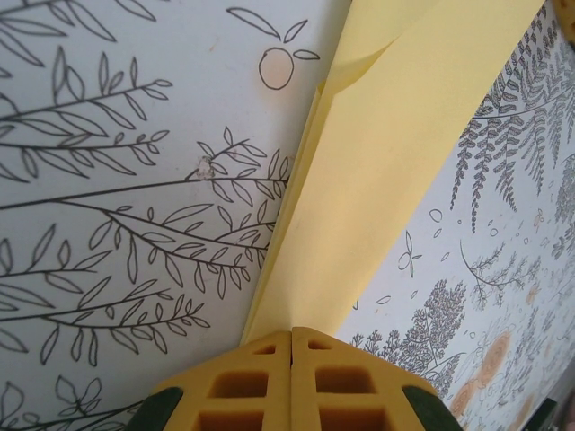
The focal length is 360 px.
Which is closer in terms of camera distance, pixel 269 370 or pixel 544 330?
pixel 269 370

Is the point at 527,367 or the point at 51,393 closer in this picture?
the point at 51,393

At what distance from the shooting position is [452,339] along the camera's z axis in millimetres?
170

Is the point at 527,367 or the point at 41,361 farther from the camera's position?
the point at 527,367

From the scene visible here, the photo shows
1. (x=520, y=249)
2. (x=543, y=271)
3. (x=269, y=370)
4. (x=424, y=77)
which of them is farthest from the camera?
(x=543, y=271)

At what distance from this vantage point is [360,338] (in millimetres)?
118

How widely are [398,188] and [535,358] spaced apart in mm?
307

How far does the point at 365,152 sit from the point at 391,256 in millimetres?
42

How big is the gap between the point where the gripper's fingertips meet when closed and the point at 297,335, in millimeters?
11

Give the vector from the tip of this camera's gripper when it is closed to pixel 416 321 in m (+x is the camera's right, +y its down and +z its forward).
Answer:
(0.051, 0.007, 0.046)

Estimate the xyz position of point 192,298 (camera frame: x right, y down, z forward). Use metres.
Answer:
(-0.019, 0.017, 0.073)

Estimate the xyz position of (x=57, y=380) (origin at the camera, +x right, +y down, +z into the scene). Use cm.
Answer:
(-3.9, 2.8, 6.1)

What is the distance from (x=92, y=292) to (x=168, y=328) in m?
0.018

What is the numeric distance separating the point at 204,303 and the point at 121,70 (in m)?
0.047

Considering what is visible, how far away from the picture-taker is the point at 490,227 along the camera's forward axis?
16.1 centimetres

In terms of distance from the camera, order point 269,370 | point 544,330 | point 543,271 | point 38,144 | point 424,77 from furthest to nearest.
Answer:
point 544,330, point 543,271, point 424,77, point 269,370, point 38,144

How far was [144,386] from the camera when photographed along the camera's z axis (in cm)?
7.1

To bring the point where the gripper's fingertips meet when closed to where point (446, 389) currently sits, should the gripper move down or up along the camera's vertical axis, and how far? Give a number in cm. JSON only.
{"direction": "down", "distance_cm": 5.7}

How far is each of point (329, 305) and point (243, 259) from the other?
0.034m

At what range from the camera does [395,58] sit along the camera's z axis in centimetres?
8.6

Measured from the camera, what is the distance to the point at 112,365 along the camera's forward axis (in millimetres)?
66

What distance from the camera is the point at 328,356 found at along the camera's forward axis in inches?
2.94

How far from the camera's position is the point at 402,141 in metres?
0.097

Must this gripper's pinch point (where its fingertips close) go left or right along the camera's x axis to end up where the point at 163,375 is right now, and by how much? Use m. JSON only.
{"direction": "left", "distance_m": 0.027}

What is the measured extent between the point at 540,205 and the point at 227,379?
0.204m

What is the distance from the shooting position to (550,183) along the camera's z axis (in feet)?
0.651

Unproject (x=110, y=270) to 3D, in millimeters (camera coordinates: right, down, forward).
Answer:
(-30, 10, 61)
